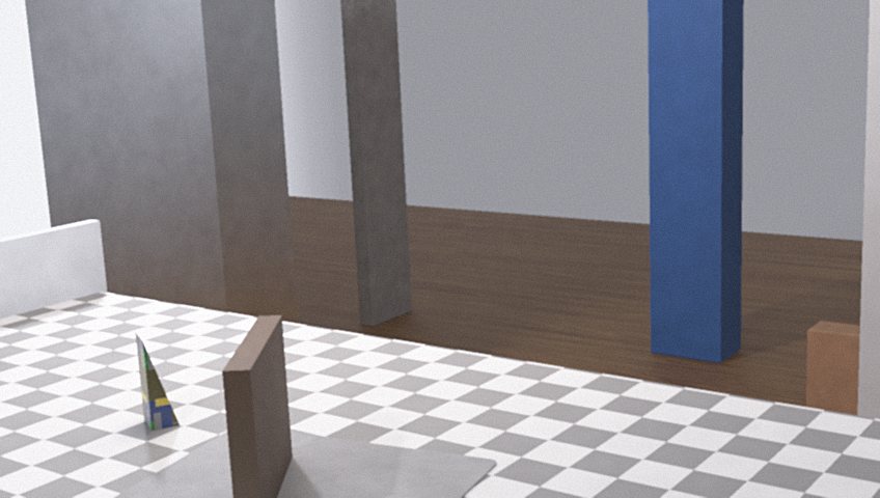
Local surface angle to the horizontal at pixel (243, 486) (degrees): 90°
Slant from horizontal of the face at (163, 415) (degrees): 90°
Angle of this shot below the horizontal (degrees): 12°
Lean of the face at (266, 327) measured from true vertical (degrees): 90°
